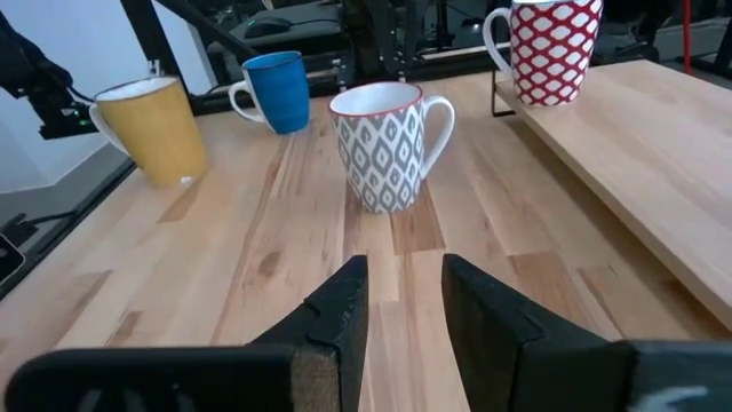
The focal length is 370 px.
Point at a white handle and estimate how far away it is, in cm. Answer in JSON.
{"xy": [432, 101], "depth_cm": 33.2}
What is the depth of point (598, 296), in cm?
25.0
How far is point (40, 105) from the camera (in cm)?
68.2
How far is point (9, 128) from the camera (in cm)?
232.0
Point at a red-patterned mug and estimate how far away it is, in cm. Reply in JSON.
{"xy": [553, 24], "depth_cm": 34.9}
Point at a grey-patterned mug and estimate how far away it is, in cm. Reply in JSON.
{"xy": [380, 142], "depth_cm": 30.8}
